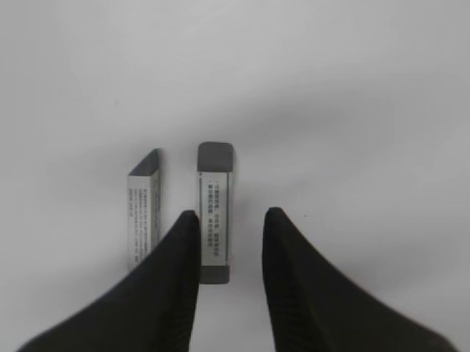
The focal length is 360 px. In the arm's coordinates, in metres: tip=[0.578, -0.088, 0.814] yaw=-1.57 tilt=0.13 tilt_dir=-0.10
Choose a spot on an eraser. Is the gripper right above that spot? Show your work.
Eraser: at (214, 154)
Spot straight below the gripper: (230, 195)
Gap right in the picture ≈ -0.006 m
Gap up in the picture ≈ 0.017 m
Picture right, in the arm's axes = (cos(yaw), sin(yaw)) = (cos(-1.57), sin(-1.57)) = (0.001, -1.000)
Picture up, in the arm's axes = (-sin(yaw), cos(yaw)) = (1.000, 0.001)
Move = gap right × picture right + gap up × picture up = -0.006 × (0.001, -1.000) + 0.017 × (1.000, 0.001) = (0.017, 0.006) m
Goal = tip + move = (0.578, -0.088) + (0.017, 0.006) = (0.595, -0.082) m
Distance to move = √(0.017² + 0.006²) = 0.018 m
Lined up (within 0.02 m)? 0.018 < 0.02, so yes
